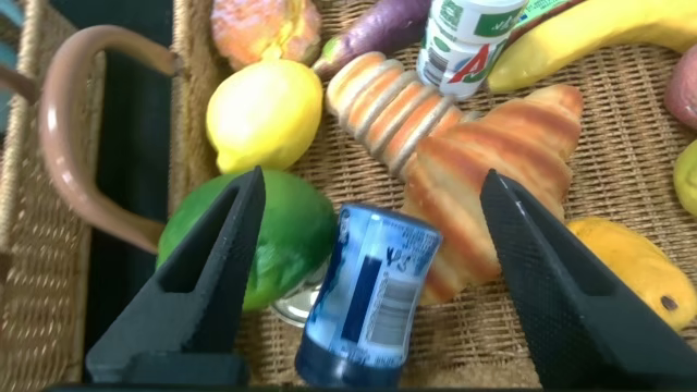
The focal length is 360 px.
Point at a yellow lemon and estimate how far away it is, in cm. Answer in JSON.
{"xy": [265, 114], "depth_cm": 20.6}
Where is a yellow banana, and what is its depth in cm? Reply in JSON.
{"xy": [610, 26], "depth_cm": 23.9}
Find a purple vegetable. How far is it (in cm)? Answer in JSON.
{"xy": [375, 39], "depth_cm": 25.1}
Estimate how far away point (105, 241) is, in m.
0.26
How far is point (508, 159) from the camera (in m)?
0.17
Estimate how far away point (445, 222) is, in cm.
17.6
